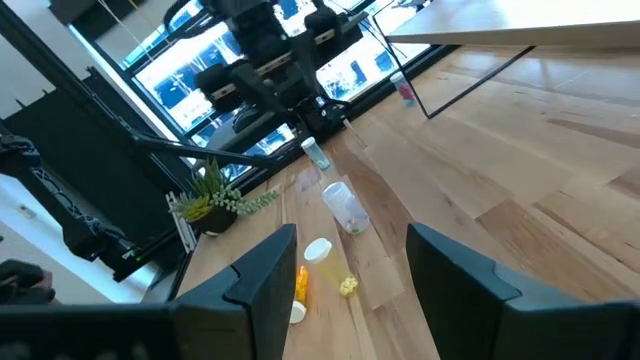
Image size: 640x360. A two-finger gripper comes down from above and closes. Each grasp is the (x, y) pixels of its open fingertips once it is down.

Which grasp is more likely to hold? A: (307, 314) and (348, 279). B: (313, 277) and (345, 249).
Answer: B

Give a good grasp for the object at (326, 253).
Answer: [[312, 282], [348, 249]]

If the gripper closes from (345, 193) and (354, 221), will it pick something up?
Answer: Yes

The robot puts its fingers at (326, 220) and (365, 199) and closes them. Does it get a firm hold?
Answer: Yes

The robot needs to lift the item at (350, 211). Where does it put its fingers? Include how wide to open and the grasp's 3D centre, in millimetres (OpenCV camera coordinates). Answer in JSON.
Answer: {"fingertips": [[331, 230], [359, 186]], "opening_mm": 73, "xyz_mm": [23, 32, 386]}

